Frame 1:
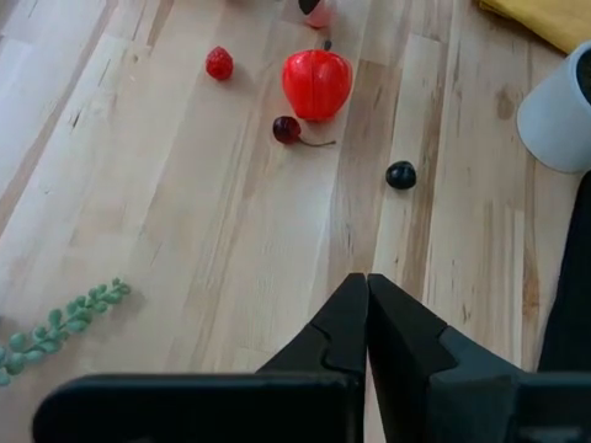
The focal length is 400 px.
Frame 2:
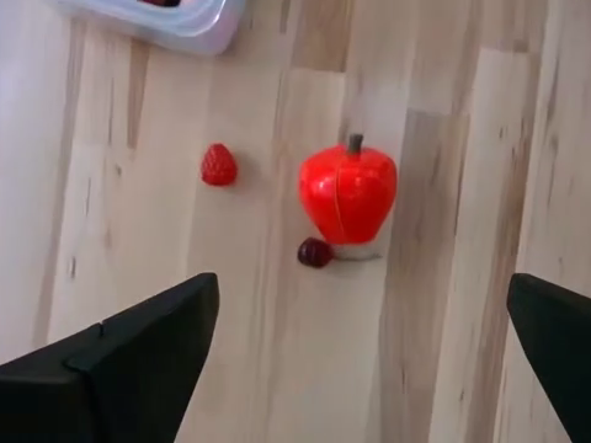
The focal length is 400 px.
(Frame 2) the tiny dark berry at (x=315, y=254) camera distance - 25.4 centimeters
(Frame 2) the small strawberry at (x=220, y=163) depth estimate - 25.8 centimeters
